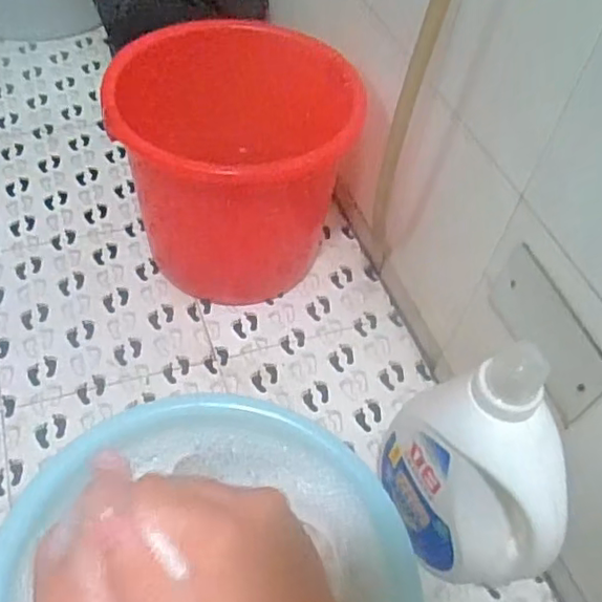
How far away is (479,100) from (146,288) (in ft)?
1.86

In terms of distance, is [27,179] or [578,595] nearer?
[578,595]

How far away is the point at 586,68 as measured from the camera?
57.8 centimetres

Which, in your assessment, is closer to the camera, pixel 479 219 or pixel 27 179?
pixel 479 219

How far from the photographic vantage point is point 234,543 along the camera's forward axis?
265 millimetres

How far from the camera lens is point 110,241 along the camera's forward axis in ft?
3.48

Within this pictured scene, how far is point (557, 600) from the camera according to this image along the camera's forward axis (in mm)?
767

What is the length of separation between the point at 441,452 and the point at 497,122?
0.36 m

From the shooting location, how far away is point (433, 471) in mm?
664

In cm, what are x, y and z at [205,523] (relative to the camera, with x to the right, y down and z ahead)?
(-4.0, 9.4, 26.5)

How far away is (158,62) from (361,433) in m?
0.57

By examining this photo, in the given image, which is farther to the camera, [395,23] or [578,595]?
[395,23]

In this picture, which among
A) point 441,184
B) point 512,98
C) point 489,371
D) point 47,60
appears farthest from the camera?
point 47,60

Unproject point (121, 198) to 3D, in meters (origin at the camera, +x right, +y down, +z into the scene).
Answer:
(-0.319, -0.181, 1.127)

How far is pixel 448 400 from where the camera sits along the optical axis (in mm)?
641

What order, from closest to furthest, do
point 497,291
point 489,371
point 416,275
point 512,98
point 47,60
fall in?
1. point 489,371
2. point 512,98
3. point 497,291
4. point 416,275
5. point 47,60

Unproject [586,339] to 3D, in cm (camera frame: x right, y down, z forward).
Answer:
(28.3, 3.8, 64.0)

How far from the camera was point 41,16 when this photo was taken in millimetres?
1461

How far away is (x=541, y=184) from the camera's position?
0.66 meters

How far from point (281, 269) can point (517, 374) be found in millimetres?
490

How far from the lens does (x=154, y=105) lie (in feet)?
2.72

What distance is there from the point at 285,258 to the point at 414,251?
197mm

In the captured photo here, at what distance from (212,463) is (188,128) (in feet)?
1.47
